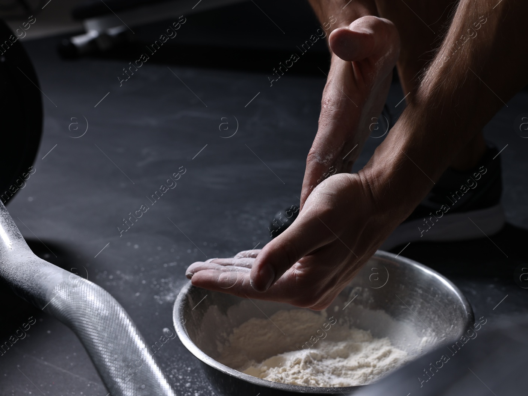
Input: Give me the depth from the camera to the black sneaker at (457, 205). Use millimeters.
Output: The black sneaker at (457, 205) sits 1006 millimeters from the camera.
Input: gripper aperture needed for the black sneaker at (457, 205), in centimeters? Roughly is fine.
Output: Measured across, the black sneaker at (457, 205) comes to 10 centimeters.
